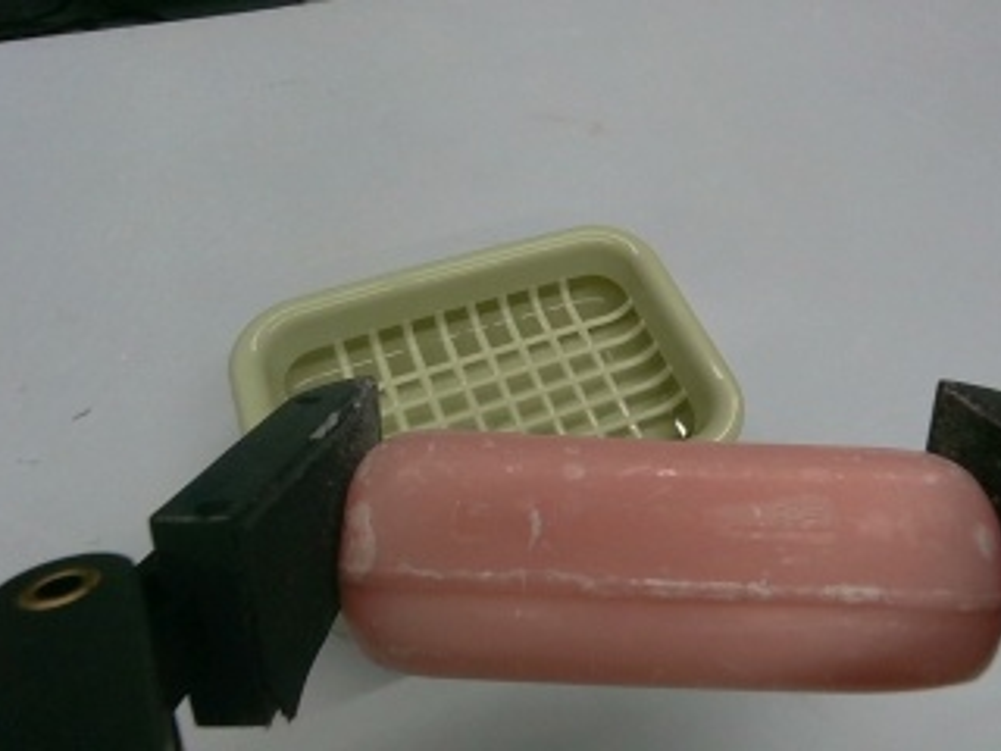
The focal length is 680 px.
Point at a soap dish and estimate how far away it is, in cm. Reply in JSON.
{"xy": [536, 336], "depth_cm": 20.4}
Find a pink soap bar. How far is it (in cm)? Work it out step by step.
Position in the image: (558, 558)
Opposite edges: (669, 682), (679, 442)
Span in the image = √((679 - 669)² + (682 - 442)²) = 240 px
True span ≈ 2.3 cm
Depth = focal length · true span / span in the image = 680 · 2.3 / 240 = 6.5 cm
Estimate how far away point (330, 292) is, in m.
0.185
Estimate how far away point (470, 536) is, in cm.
6.6
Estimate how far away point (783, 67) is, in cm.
32.2
